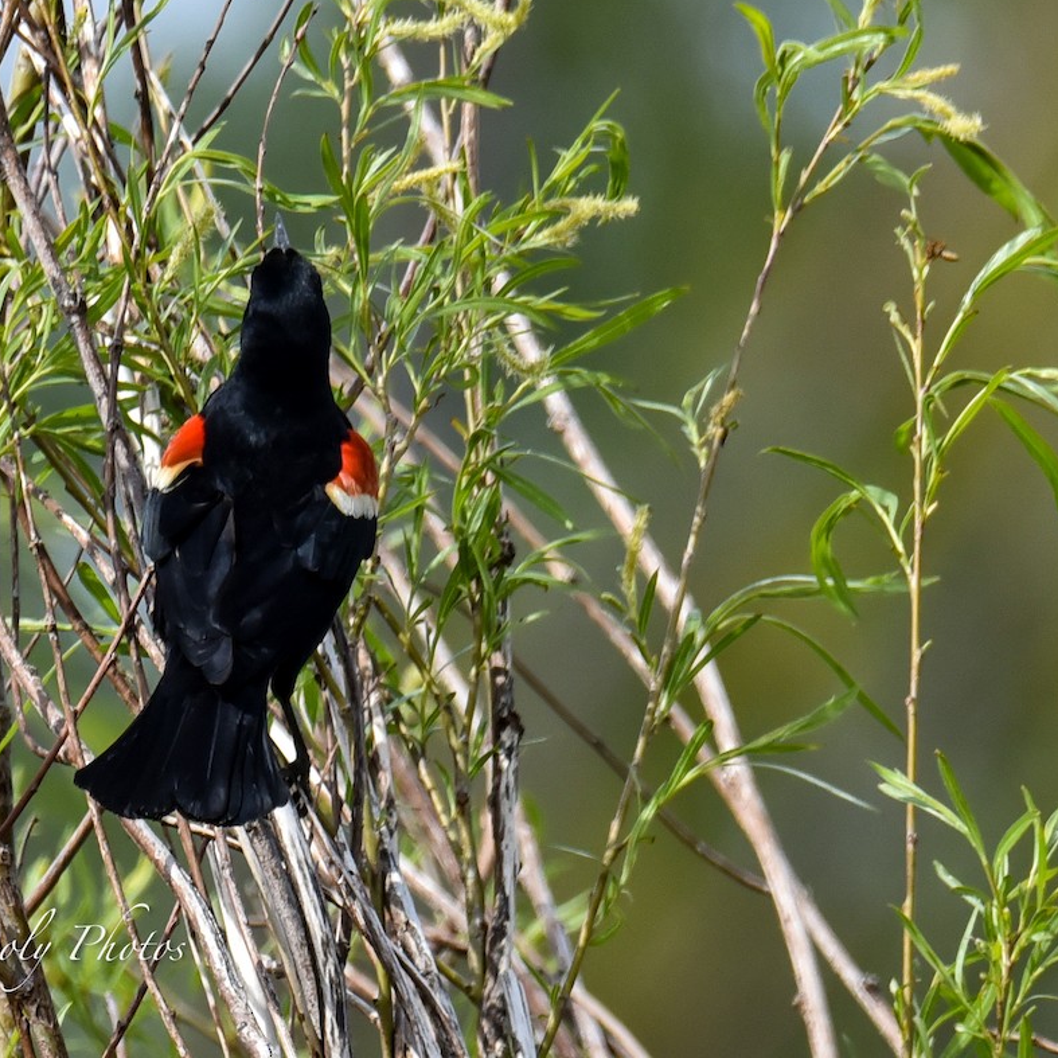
The range from the camera to the red-winged blackbird at x=245, y=563 is 83.4 centimetres.
In camera coordinates, the spot at pixel x=292, y=643 has a depth of 75.7 centimetres.
In camera coordinates, the spot at pixel x=253, y=524 has a depth of 85.7 centimetres.
The vector from the spot at pixel x=253, y=524 to the red-winged blackbird at x=245, y=563 has a length of 2.7 centimetres.
The distance of the spot at pixel x=257, y=464 from the spot at pixel x=292, y=643 is about 12.4 centimetres.
